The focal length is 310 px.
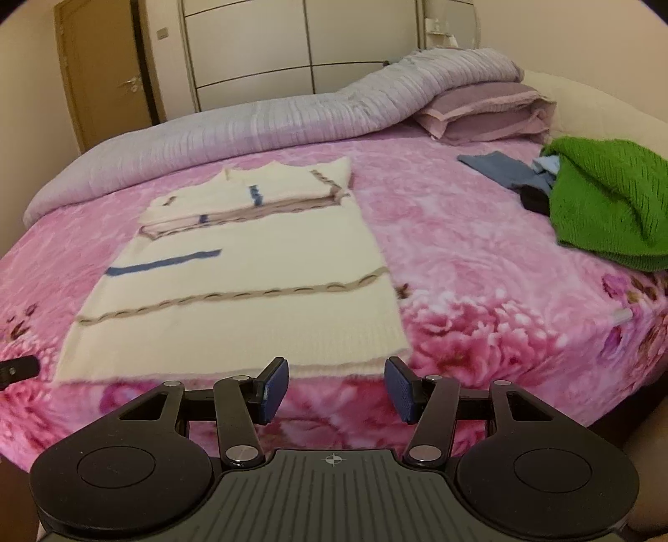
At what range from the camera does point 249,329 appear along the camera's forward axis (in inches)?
12.03

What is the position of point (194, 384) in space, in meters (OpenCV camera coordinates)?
(-0.123, 0.094, 0.261)

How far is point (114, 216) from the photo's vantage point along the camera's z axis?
65.4 centimetres

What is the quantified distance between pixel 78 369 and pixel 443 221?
55.5cm

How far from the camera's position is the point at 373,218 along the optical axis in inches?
18.70

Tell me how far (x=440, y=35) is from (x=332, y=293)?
6.420 feet

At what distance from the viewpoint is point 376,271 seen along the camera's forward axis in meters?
0.346

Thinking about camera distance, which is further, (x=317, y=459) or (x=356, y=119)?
(x=356, y=119)

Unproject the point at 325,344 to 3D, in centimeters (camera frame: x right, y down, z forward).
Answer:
(0.0, 5.5, 28.5)

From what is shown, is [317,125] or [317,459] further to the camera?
[317,125]

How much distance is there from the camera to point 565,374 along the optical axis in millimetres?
253

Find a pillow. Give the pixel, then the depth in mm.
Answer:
(488,112), 719 mm

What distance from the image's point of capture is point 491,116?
724mm

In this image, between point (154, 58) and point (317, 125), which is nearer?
point (317, 125)

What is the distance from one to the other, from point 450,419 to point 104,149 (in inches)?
52.55

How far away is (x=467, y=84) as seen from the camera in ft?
2.354

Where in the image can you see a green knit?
(614, 200)

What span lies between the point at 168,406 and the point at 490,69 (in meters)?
1.087

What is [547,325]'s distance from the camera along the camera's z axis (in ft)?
0.892
